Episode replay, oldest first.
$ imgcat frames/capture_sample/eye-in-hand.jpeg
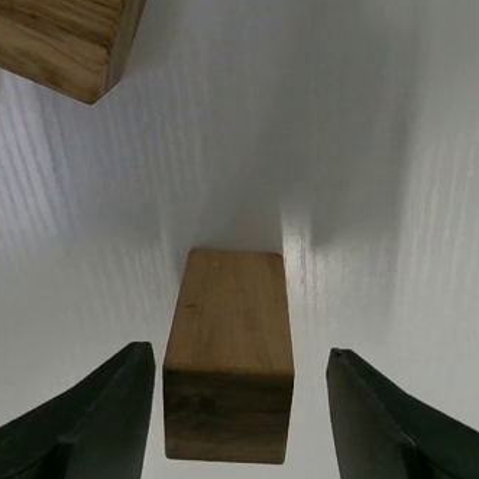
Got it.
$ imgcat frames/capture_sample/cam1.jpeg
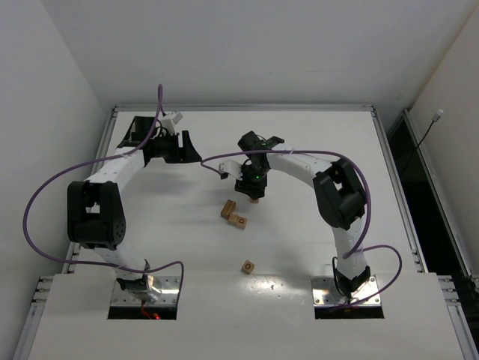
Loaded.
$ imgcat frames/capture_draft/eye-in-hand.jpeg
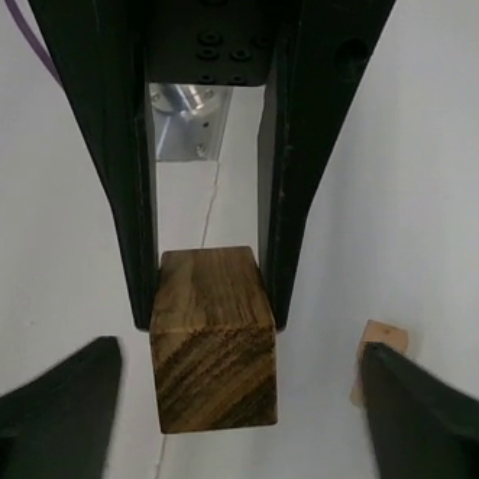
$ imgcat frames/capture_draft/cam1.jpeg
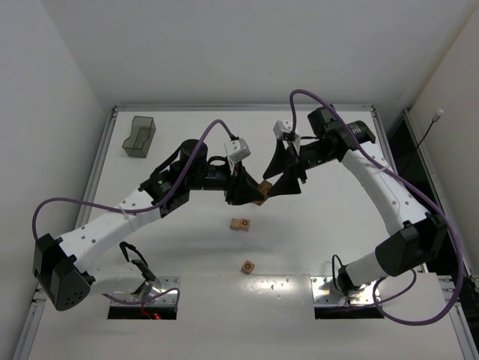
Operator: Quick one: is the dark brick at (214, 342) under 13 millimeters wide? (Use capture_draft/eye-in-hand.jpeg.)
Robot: No
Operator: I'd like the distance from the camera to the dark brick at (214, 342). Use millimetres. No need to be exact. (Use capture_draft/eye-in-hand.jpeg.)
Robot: 135 millimeters
